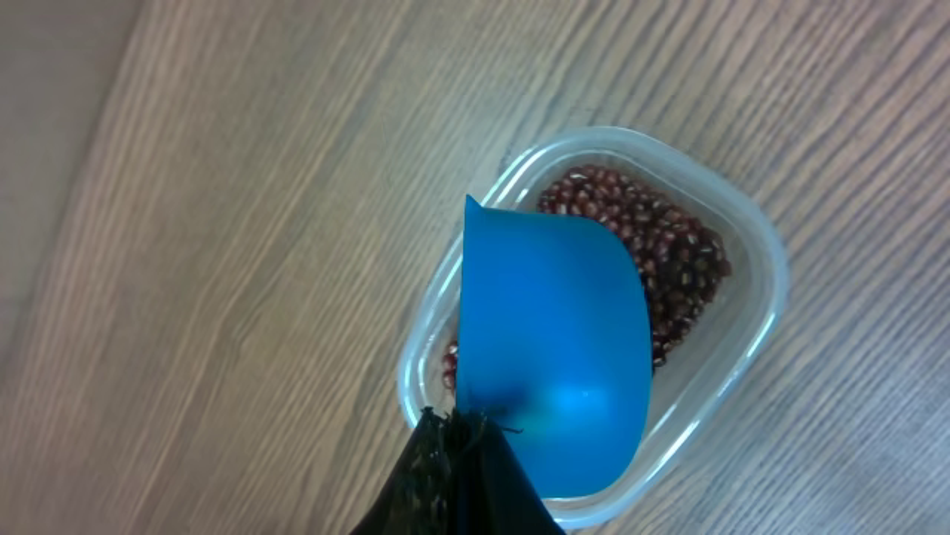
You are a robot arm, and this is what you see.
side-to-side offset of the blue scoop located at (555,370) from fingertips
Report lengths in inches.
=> It comes to 0.7 inches right.
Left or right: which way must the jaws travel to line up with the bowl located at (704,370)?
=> The answer is right.
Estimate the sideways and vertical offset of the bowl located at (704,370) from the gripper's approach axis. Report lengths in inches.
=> It's 3.6 inches right and 1.8 inches down in the gripper's frame.
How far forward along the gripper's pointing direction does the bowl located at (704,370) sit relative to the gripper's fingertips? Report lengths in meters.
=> 0.085 meters more.
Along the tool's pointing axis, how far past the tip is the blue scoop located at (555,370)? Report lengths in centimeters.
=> That'd be 1.2 centimeters.
